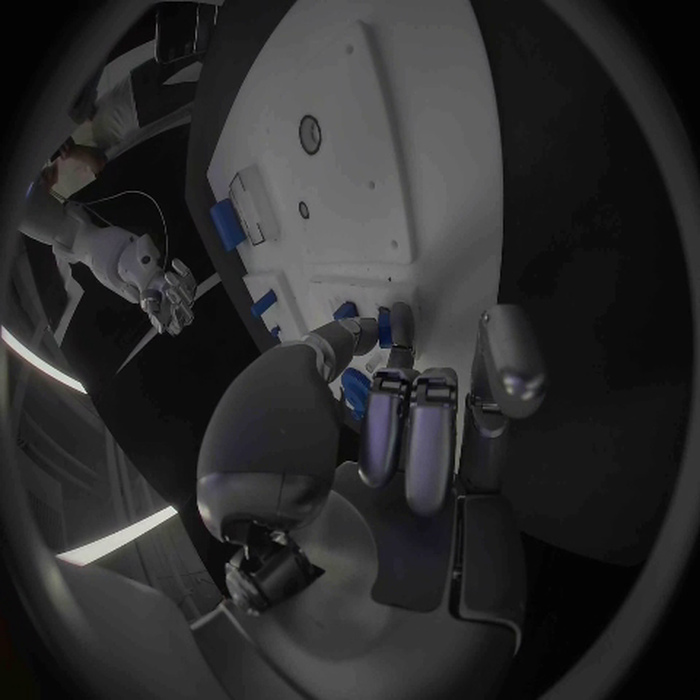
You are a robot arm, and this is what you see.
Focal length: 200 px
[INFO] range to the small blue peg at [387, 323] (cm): 14.1
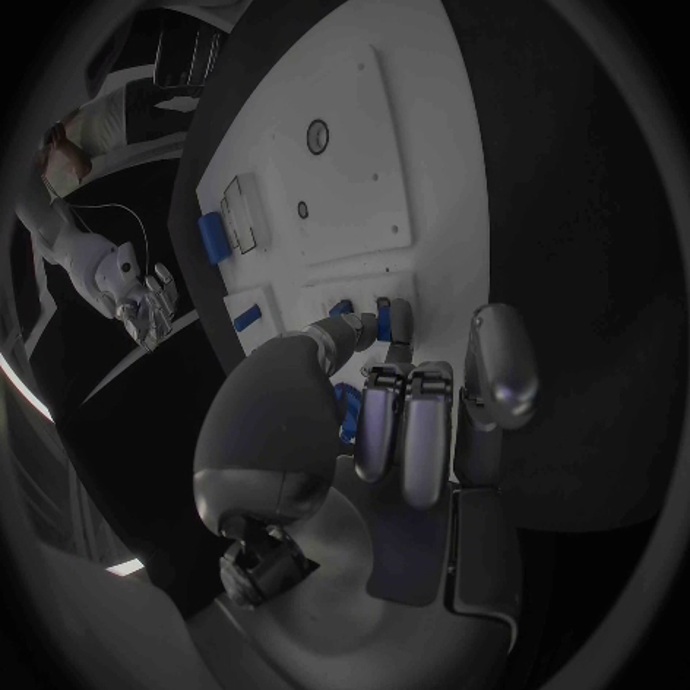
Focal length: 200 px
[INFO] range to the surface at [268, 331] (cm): 26.6
